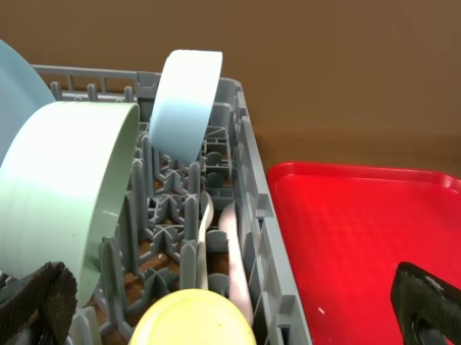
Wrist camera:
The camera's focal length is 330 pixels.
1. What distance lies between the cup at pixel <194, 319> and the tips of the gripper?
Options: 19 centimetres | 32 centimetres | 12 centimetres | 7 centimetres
7 centimetres
